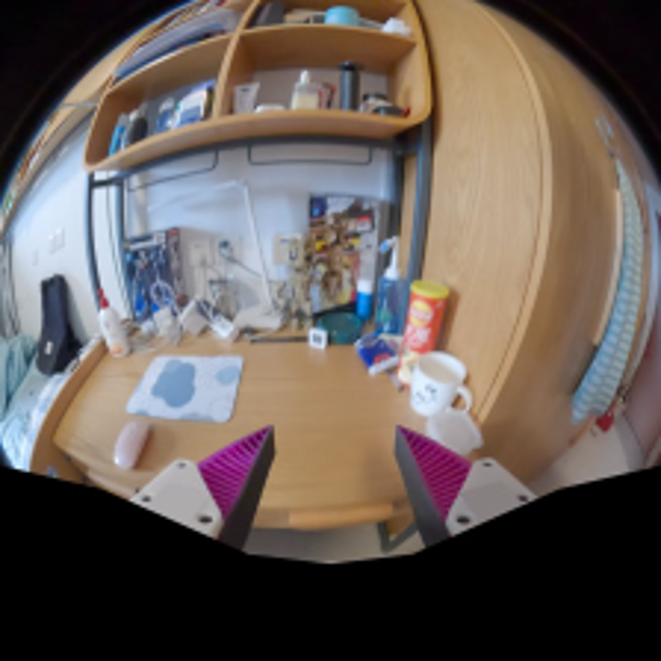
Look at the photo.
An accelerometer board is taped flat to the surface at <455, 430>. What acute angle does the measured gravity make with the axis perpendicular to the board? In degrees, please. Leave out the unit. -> 1
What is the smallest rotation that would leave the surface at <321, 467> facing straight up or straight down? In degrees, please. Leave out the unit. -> 0
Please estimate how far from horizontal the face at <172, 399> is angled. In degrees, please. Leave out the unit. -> 2
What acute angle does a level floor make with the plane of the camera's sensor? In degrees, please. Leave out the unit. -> 60
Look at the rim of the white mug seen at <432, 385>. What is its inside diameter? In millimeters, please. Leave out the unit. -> 101
